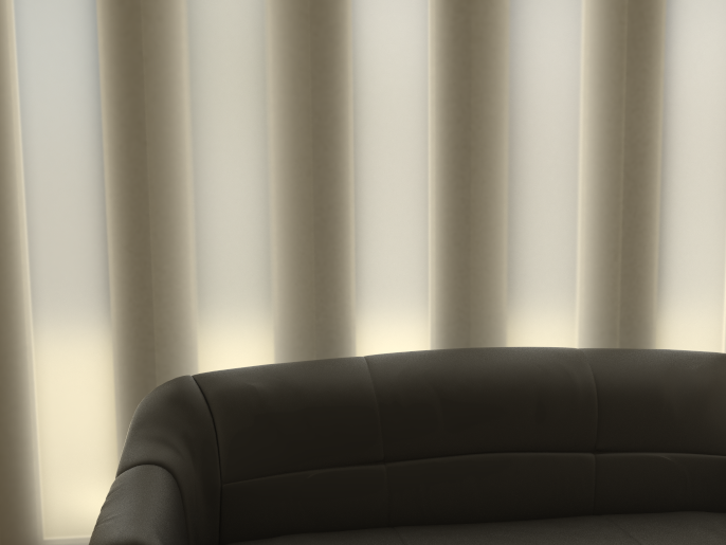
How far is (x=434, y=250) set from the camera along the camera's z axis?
3.28 meters

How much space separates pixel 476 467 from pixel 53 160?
1.69 metres

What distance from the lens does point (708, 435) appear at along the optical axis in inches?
119

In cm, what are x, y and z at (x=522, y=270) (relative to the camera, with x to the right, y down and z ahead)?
(56, -1, 333)

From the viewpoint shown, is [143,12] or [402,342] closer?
[143,12]

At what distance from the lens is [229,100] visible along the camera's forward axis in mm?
3124

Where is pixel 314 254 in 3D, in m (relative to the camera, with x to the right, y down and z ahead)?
(-0.17, -0.06, 3.22)

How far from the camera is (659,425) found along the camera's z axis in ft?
9.86

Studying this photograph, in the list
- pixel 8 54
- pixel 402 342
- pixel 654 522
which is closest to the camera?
pixel 654 522

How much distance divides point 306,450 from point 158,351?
678 millimetres

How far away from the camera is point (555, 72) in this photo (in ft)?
10.7

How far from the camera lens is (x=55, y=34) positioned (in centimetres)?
302

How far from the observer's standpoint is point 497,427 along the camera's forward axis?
2.93 m

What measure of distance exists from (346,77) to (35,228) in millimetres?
1149

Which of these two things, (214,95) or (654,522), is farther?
(214,95)

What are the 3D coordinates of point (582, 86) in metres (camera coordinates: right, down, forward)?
(0.76, -0.64, 3.29)

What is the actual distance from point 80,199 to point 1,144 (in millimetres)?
304

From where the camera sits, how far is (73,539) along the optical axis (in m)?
3.20

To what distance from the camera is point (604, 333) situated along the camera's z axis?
340cm

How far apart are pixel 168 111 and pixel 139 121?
0.10 m

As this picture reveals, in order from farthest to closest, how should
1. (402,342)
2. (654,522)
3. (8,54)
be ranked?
(402,342), (8,54), (654,522)

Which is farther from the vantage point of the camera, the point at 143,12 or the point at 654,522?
the point at 143,12

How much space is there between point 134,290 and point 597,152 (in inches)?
65.7
